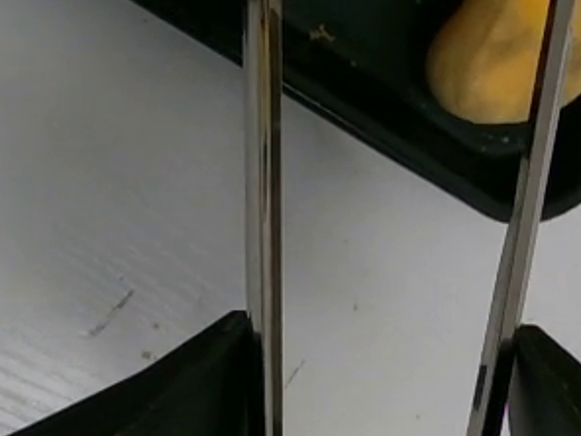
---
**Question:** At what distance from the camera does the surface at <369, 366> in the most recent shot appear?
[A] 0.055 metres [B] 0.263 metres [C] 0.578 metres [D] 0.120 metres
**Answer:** B

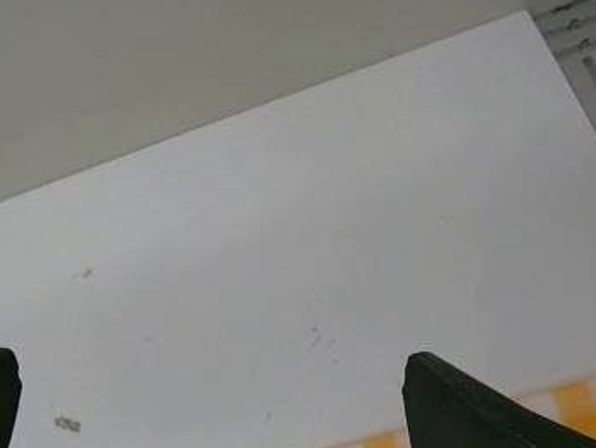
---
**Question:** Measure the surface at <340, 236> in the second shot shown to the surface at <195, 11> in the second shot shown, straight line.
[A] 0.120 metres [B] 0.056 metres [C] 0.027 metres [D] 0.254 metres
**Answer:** D

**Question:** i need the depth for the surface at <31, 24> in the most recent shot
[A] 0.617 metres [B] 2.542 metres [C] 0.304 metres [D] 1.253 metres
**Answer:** A

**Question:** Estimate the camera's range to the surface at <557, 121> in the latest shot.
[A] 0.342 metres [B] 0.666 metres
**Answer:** B

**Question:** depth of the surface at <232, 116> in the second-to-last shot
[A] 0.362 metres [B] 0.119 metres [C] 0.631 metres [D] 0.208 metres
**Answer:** D

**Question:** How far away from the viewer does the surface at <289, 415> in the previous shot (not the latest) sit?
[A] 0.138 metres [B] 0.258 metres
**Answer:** B

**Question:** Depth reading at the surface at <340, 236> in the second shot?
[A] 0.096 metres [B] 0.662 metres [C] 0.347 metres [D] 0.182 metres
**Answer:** B

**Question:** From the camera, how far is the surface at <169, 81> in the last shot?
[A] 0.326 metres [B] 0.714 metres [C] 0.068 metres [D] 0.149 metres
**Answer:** B

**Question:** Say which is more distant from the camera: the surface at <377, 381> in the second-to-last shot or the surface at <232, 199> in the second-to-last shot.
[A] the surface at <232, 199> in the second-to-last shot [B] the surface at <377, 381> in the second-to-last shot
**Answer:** B

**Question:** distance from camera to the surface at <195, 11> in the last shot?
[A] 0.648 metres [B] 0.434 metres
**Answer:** A

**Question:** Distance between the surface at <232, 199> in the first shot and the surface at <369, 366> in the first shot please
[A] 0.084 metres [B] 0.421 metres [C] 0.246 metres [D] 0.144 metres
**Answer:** A

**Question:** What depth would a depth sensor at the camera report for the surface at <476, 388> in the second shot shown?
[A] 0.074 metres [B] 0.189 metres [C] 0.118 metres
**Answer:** C

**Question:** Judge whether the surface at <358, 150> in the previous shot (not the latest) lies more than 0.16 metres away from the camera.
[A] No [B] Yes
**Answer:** B

